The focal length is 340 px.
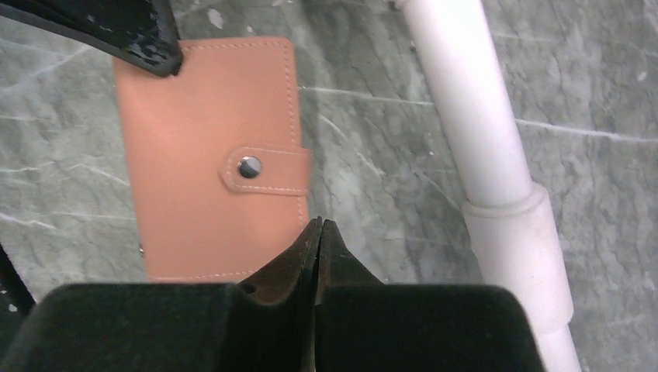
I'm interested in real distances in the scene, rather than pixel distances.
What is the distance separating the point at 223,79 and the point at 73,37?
4.8 centimetres

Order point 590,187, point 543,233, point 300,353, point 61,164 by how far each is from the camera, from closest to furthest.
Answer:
point 300,353 → point 543,233 → point 61,164 → point 590,187

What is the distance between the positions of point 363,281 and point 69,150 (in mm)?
158

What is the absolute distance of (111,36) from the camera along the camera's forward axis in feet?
0.361

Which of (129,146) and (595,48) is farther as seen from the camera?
(595,48)

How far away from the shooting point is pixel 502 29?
0.551 feet

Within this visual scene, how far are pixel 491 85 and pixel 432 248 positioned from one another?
106 mm

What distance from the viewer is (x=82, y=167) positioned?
0.160 m

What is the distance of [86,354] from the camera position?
0.029 metres

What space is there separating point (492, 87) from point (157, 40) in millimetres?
119

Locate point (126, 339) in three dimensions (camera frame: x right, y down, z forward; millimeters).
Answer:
(-19, 14, 30)

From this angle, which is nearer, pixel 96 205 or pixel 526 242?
pixel 526 242

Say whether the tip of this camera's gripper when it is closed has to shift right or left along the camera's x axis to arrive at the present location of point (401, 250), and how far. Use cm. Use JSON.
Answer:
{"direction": "right", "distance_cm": 4.4}

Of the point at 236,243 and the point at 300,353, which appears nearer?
the point at 300,353

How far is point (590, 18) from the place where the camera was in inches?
6.77

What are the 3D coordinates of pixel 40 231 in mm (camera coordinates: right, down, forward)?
(-146, 23, 165)

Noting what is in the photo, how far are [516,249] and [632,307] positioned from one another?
0.170m

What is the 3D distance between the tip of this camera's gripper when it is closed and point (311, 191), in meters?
0.032

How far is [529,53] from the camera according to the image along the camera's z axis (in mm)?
173

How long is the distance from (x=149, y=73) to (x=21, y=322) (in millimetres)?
155

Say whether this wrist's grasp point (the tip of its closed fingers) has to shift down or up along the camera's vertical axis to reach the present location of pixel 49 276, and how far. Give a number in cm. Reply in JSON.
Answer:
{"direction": "down", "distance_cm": 2.9}

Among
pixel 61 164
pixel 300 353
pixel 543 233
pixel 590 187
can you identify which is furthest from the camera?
pixel 590 187

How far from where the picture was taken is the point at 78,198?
164 millimetres

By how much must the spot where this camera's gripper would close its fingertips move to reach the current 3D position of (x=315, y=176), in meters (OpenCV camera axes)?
(-0.004, -0.023, 0.026)

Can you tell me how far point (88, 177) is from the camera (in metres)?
0.162

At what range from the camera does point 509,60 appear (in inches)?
6.79

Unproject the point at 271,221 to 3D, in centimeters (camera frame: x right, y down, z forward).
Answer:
(-2.8, 1.6, 14.9)
